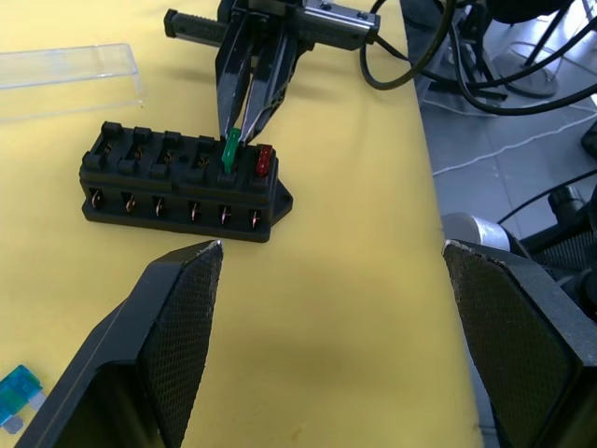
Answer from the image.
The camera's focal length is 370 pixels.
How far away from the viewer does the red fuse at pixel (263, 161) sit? Close to 17.4 centimeters.
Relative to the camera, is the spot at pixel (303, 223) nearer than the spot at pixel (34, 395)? No
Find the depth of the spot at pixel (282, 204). The camera is 19.5 centimeters from the spot at pixel (282, 204).
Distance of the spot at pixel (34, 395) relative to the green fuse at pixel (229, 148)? About 12.4 centimeters.
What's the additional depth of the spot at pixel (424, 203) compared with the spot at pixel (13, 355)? 7.5 centimeters.
